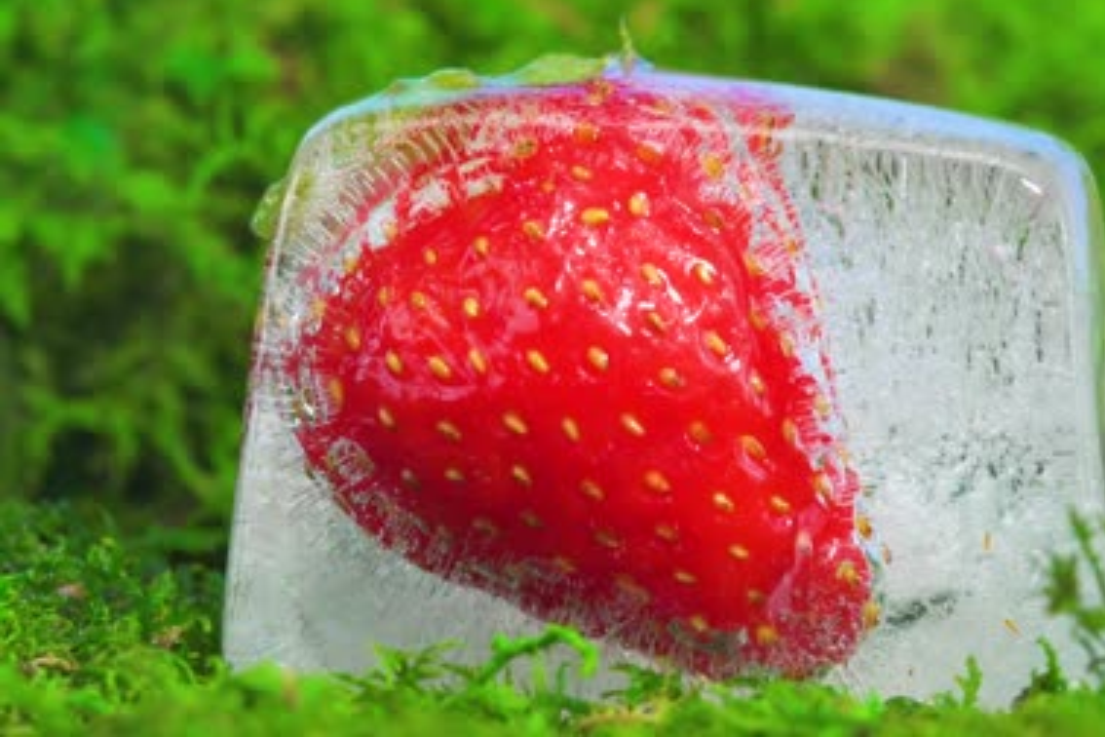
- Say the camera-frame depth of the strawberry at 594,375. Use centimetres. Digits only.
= 17.4
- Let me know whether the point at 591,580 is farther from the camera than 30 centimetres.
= no
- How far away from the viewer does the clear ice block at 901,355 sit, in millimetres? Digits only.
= 184
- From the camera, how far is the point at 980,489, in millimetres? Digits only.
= 183
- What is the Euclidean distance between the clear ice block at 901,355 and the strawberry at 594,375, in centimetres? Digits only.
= 2.0
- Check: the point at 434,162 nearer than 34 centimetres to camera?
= yes
